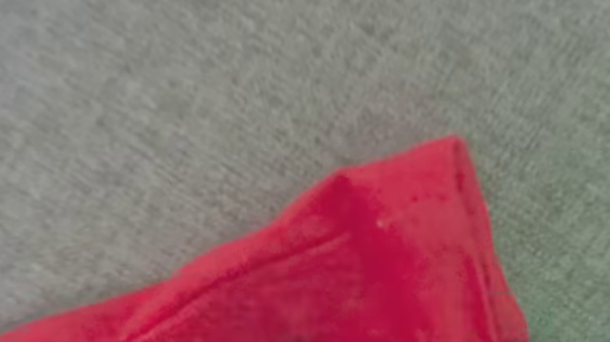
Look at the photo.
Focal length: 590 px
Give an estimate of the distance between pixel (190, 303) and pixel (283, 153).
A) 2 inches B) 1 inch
B
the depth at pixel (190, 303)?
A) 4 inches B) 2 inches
A
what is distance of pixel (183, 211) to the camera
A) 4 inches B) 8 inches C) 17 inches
A
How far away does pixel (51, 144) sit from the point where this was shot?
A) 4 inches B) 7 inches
A
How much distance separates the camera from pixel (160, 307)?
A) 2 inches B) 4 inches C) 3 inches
B
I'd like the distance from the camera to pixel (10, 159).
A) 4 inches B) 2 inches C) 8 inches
A
